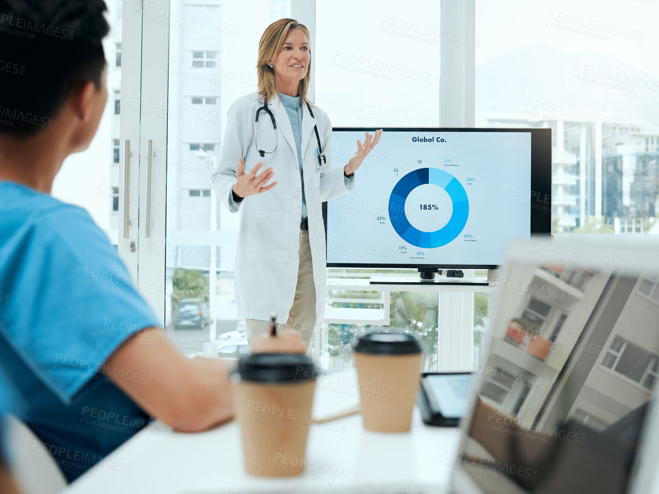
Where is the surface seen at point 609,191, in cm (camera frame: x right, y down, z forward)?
(152, -30, 288)

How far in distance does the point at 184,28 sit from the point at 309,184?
3.95 ft

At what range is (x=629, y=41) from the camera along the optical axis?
290cm

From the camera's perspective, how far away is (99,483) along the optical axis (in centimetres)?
52

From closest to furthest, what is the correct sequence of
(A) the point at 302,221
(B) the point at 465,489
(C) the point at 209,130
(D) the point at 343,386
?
(B) the point at 465,489, (D) the point at 343,386, (A) the point at 302,221, (C) the point at 209,130

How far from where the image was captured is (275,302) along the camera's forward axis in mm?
2265

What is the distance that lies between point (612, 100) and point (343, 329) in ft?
6.30

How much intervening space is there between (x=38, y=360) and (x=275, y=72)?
2034 millimetres

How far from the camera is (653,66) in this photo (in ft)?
9.52

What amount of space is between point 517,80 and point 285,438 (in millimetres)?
2842

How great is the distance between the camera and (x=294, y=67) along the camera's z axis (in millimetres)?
2377

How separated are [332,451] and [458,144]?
2203 mm

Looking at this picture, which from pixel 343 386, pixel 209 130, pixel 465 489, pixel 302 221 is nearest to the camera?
pixel 465 489

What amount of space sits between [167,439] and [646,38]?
324cm

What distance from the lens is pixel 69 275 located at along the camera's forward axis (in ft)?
1.96

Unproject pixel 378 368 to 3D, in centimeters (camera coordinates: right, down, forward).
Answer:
(6, 15, 65)

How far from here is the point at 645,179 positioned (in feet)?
9.41

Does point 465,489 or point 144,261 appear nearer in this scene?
point 465,489

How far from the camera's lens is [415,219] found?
263cm

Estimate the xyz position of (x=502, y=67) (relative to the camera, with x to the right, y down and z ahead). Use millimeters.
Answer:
(948, -987, 2932)

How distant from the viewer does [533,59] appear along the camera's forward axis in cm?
294

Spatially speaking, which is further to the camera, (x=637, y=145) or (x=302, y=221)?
(x=637, y=145)
